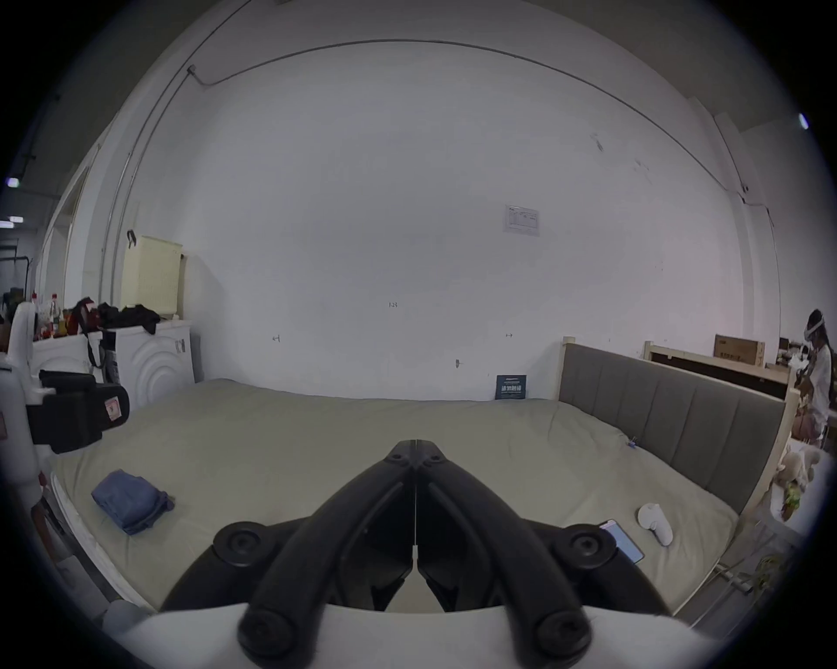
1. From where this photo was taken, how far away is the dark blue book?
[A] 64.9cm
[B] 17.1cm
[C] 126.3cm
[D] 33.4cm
C
